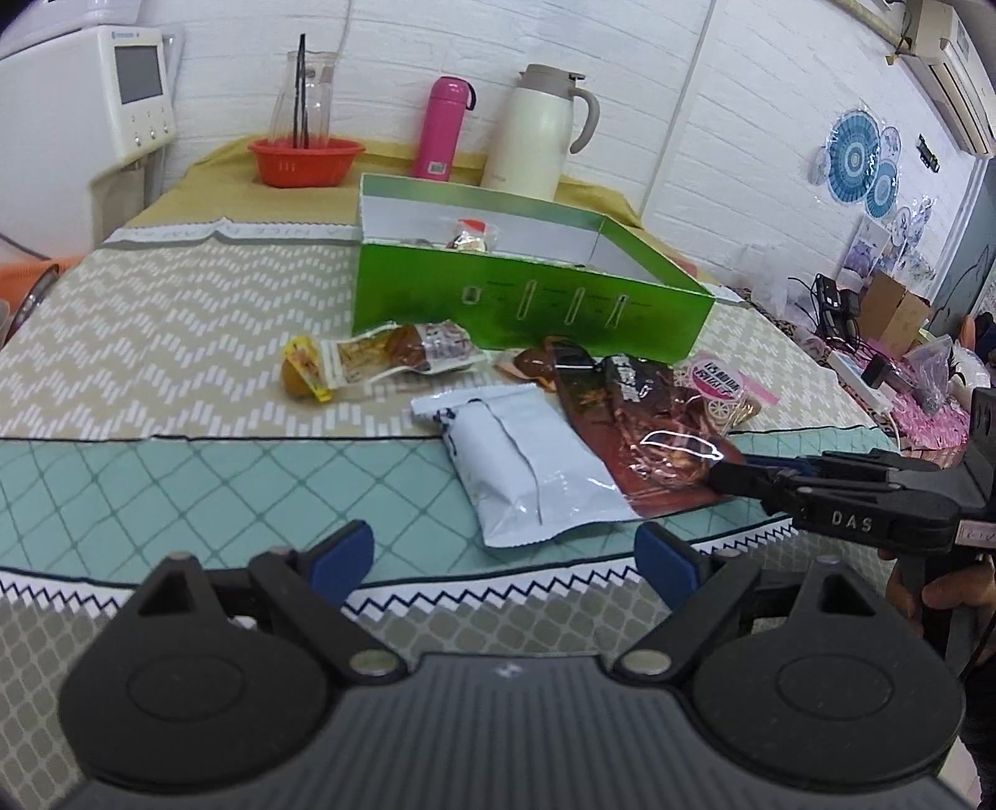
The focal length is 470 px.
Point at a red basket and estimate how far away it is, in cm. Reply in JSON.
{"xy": [285, 167], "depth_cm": 52.1}
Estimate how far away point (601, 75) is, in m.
0.703
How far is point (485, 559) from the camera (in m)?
0.189
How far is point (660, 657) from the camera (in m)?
0.061
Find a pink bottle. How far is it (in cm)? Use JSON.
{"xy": [451, 96], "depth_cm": 61.3}
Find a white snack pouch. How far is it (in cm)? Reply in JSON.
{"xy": [534, 482], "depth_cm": 19.6}
